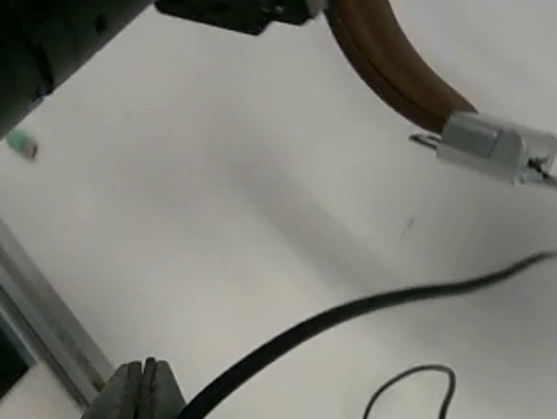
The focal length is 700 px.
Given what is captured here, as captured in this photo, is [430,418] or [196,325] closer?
[430,418]

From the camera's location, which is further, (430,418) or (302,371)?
(302,371)

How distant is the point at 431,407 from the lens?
1.223 ft

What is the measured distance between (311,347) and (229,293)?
60mm

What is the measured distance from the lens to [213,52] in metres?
0.478

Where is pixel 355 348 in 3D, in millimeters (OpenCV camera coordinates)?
(42, 77, 393)

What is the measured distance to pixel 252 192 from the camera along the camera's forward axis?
0.439 meters

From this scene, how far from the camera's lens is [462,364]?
375 mm

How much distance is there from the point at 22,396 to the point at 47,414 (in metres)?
0.024

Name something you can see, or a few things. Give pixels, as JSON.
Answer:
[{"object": "thin black cable", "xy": [362, 311]}]

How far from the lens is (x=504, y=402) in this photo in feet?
1.194

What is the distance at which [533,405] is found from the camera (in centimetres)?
36.0

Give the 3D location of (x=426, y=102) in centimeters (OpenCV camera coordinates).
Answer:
(4.6, -3.3, 23.4)

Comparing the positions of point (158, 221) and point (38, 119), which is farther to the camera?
point (38, 119)

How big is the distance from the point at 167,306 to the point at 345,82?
17.4cm

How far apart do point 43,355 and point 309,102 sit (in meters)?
0.239

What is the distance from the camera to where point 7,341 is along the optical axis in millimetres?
455

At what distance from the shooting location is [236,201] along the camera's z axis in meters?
0.441
